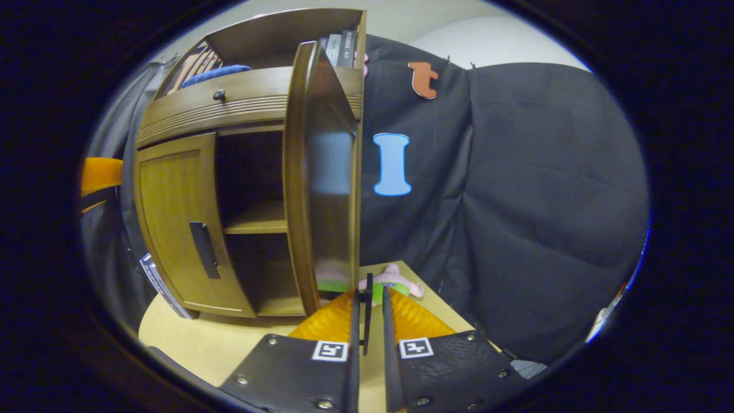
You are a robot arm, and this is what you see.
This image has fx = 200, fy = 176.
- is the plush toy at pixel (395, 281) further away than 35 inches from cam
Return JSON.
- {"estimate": false}
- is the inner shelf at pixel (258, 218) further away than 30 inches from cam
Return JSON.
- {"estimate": false}
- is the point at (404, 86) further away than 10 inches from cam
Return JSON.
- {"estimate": true}
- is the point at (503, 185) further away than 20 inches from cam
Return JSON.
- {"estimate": true}
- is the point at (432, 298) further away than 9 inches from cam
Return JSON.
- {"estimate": true}
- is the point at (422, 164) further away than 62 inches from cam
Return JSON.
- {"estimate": false}
